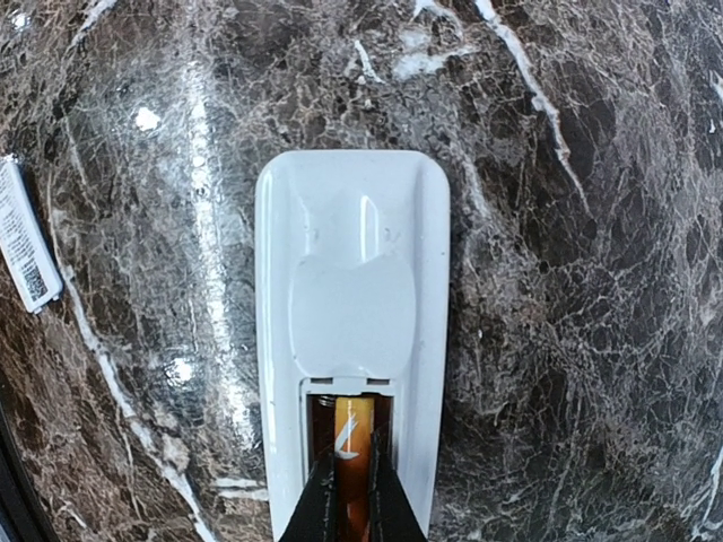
Report the depth value at pixel (458, 75).
(a) 22 centimetres
(b) 10 centimetres
(c) 107 centimetres
(d) 49 centimetres
b
dist pixel (394, 352) to pixel (45, 286)?
(a) 32 centimetres
(b) 20 centimetres
(c) 52 centimetres
(d) 12 centimetres
d
For this image, determine the depth of pixel (394, 352).
(a) 20 centimetres
(b) 9 centimetres
(c) 13 centimetres
(d) 6 centimetres
b
What is the depth value of pixel (45, 286)?
(a) 40 centimetres
(b) 17 centimetres
(c) 26 centimetres
(d) 11 centimetres
d
How far off is pixel (401, 318) from pixel (493, 246)?
(a) 10 centimetres
(b) 4 centimetres
(c) 6 centimetres
b
